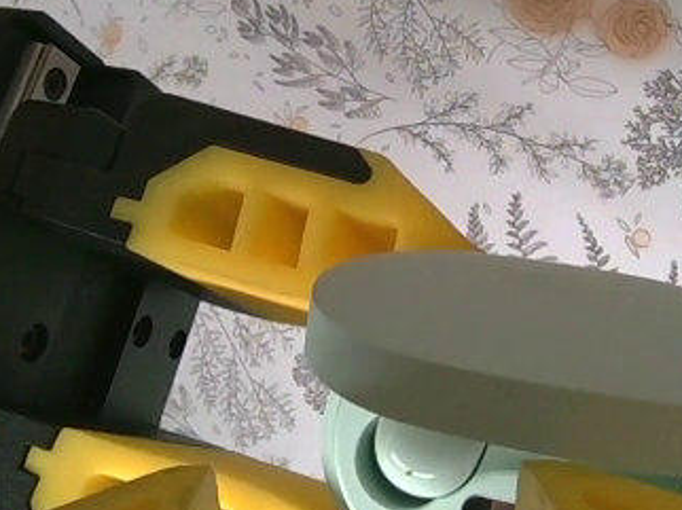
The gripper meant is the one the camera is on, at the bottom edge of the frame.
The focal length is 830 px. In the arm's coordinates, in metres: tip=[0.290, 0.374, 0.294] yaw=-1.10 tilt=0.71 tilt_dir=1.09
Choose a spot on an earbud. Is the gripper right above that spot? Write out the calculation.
Earbud: pixel (424, 462)
Where the gripper would land: (434, 464)
Gap right in the picture ≈ -0.001 m
Gap up in the picture ≈ 0.000 m
Picture right, in the arm's axes = (cos(yaw), sin(yaw)) = (cos(-1.10), sin(-1.10)) = (0.454, -0.891)
Picture up, in the arm's axes = (-sin(yaw), cos(yaw)) = (0.891, 0.454)
Move = gap right × picture right + gap up × picture up = -0.001 × (0.454, -0.891) + 0.000 × (0.891, 0.454) = (0.000, 0.001) m
New position = tip + move = (0.290, 0.374) + (0.000, 0.001) = (0.290, 0.375) m
Distance to move = √(0.000² + 0.001²) = 0.001 m
Lined up (within 0.02 m)? 0.001 < 0.02, so yes
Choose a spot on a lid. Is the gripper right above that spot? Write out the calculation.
Lid: pixel (555, 360)
Where the gripper would land: (434, 464)
Gap right in the picture ≈ 0.022 m
Gap up in the picture ≈ 0.016 m
Picture right, in the arm's axes = (cos(yaw), sin(yaw)) = (cos(-1.10), sin(-1.10)) = (0.454, -0.891)
Picture up, in the arm's axes = (-sin(yaw), cos(yaw)) = (0.891, 0.454)
Move = gap right × picture right + gap up × picture up = 0.022 × (0.454, -0.891) + 0.016 × (0.891, 0.454) = (0.024, -0.012) m
New position = tip + move = (0.290, 0.374) + (0.024, -0.012) = (0.314, 0.362) m
Distance to move = √(0.024² + (-0.012)²) = 0.027 m
Lined up (within 0.02 m)? 0.027 ≥ 0.02, so no
